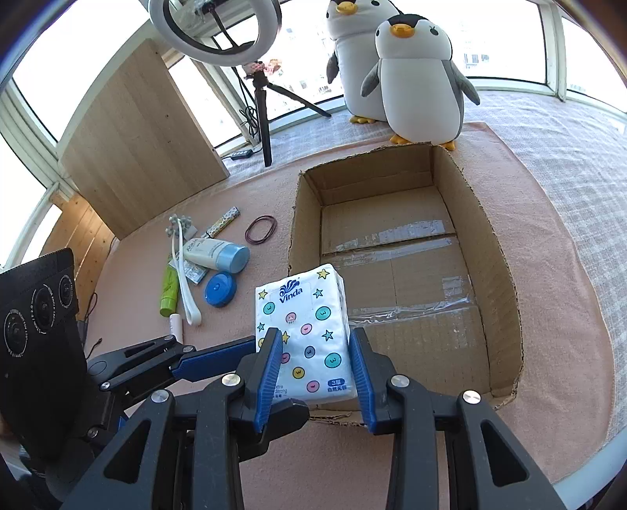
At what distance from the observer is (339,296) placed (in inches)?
5.10

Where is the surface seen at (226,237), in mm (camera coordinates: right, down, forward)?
(-146, -58, 377)

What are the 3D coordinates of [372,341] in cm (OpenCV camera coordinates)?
(5.2, 6.3, 20.9)

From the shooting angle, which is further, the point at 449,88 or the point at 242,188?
the point at 242,188

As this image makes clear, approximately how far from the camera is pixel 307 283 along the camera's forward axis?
0.136 metres

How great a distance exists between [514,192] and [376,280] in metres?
0.224

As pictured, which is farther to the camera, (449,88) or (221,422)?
(449,88)

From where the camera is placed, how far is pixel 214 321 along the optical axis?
0.298 meters

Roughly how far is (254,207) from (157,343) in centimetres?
29.7

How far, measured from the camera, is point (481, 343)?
165 millimetres

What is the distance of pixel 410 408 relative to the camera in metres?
0.063

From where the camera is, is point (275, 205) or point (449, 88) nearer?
point (449, 88)

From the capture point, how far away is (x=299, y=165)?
15.75 inches

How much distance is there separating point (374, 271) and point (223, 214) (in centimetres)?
30.9

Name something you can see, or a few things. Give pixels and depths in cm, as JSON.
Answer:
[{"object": "bench", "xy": [320, 467], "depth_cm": 16.7}, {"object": "cardboard box", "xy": [506, 275], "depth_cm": 13.5}, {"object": "tissue pack", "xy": [306, 334], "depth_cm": 12.3}]

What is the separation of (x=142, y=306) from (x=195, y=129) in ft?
1.251

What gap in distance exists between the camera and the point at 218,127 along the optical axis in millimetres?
524

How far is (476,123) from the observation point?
0.972 ft
